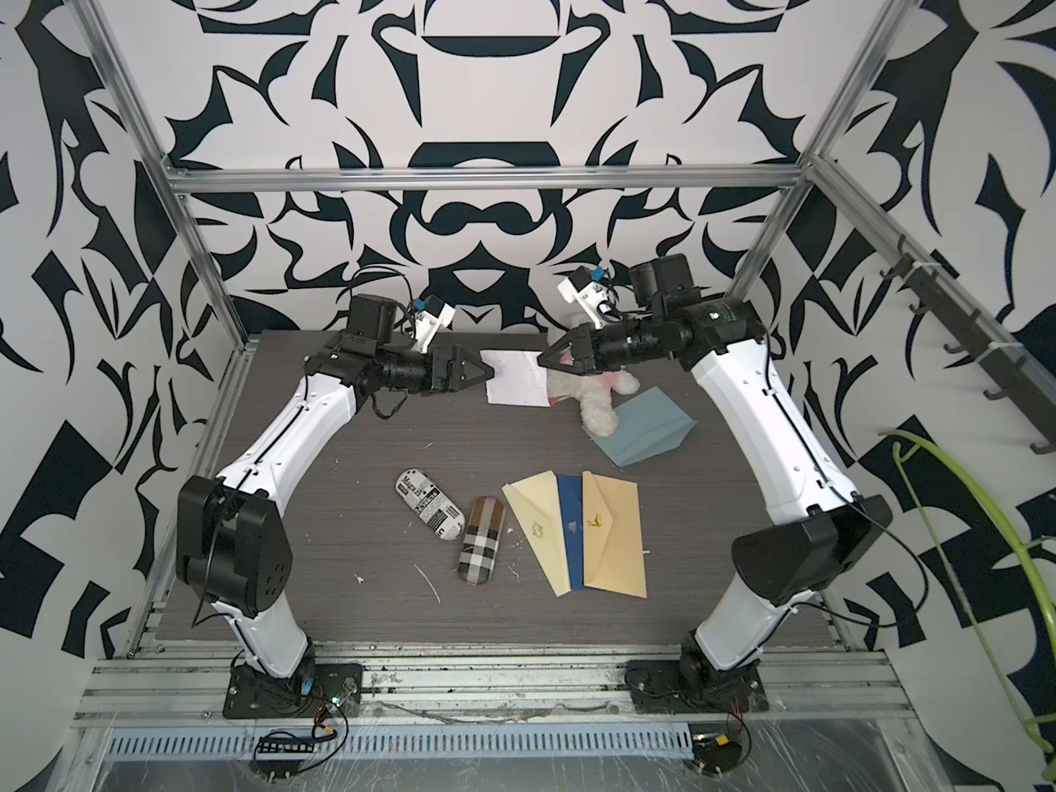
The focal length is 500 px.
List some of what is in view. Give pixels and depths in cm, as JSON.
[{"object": "tan envelope gold emblem", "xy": [612, 547], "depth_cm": 88.4}, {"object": "white black patterned glasses case", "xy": [422, 495], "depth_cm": 92.2}, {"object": "cream envelope", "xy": [534, 501], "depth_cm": 94.7}, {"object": "brown plaid glasses case", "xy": [479, 548], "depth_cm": 86.2}, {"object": "dark blue envelope", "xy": [571, 488], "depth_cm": 95.7}]
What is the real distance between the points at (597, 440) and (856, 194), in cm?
59.9
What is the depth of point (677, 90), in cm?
84.0
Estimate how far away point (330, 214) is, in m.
1.013
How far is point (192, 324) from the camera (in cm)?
107.8
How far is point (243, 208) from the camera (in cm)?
99.4
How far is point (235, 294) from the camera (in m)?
1.156
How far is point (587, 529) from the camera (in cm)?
90.1
